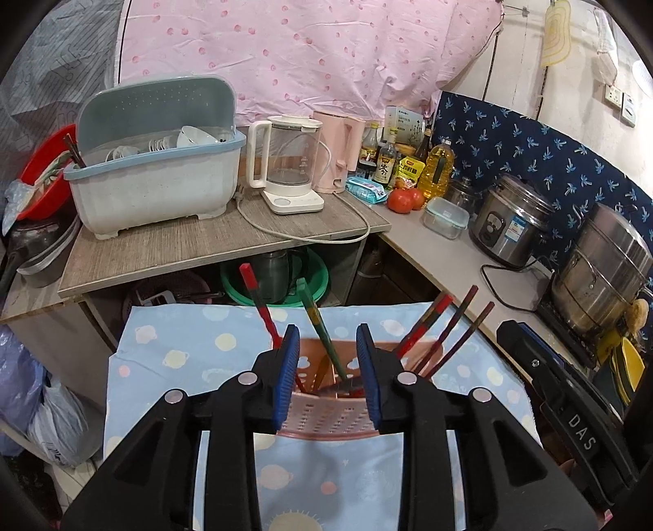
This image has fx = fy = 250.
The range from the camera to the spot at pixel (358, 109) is 0.824 meters.
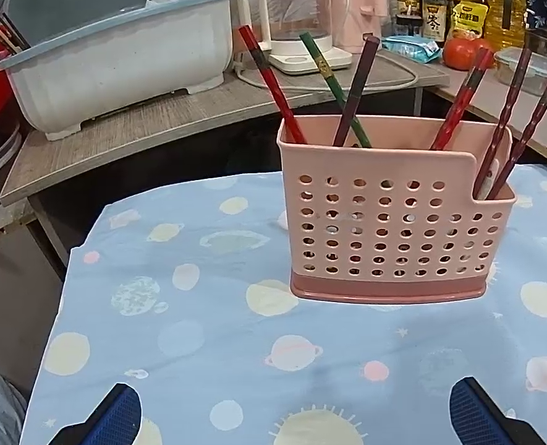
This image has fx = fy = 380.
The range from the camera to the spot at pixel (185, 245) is 0.411 meters.
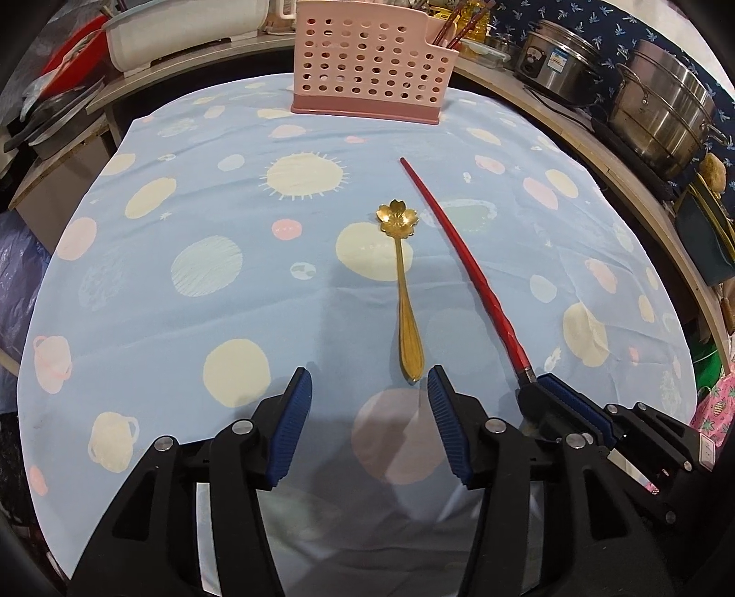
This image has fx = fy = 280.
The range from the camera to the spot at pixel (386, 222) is 0.183 meters.
